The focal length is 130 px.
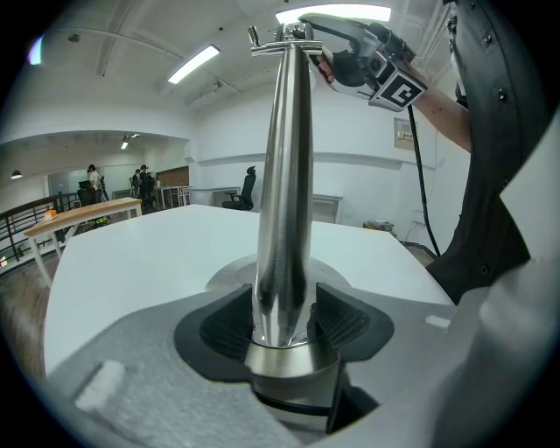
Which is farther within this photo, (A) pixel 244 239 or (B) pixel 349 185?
(B) pixel 349 185

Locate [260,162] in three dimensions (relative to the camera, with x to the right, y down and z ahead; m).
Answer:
(-0.446, -1.208, 2.622)

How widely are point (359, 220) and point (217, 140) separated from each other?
361.1cm

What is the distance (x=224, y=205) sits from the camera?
241.0 centimetres

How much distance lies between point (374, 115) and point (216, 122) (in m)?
3.41

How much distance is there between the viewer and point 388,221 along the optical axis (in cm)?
197.1

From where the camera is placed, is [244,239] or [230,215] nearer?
[244,239]

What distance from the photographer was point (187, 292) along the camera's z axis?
0.472 feet

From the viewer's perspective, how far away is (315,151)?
2.12m

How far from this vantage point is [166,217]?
1.391 ft

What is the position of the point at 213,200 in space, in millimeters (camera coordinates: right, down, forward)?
(-1830, -510, 3319)

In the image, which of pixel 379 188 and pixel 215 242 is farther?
pixel 379 188

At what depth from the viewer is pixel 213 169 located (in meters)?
3.11

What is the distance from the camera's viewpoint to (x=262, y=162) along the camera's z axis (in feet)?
8.54

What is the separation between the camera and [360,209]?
7.020ft

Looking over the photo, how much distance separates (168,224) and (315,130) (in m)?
2.47

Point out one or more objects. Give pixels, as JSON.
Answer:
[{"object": "upright post", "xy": [285, 201]}]

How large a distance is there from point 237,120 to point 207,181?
1.77 metres
